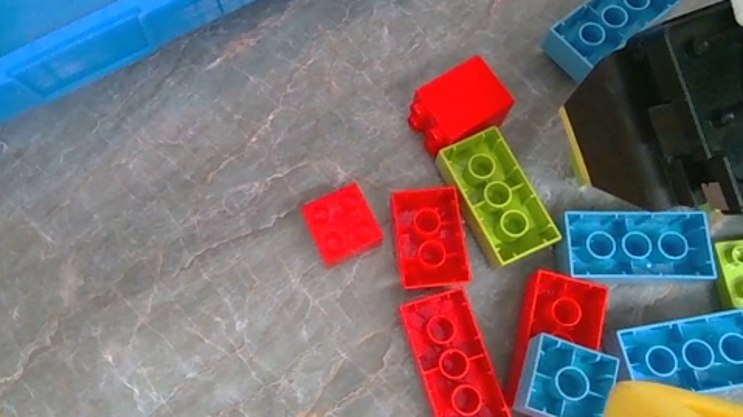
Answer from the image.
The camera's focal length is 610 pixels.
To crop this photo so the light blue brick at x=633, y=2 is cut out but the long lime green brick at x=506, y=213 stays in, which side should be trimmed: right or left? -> right
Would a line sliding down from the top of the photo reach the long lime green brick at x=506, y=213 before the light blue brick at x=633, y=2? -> no
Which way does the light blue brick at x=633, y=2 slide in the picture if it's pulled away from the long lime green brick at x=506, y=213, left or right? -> right
